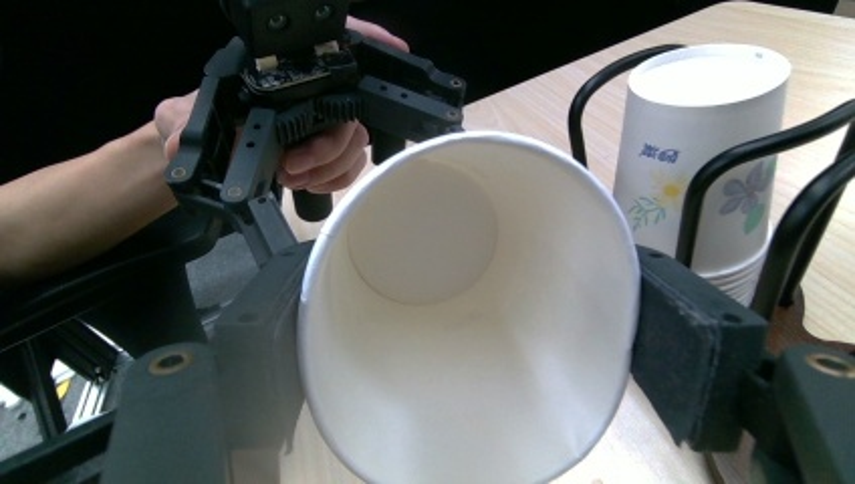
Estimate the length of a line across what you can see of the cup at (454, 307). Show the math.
Actual span ≈ 6.3 cm
Opposite edges: (301, 307), (638, 307)
Apparent span = 638 − 301 = 337 px
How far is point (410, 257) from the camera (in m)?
0.14
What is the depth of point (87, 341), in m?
1.35
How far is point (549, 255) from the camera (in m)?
0.11
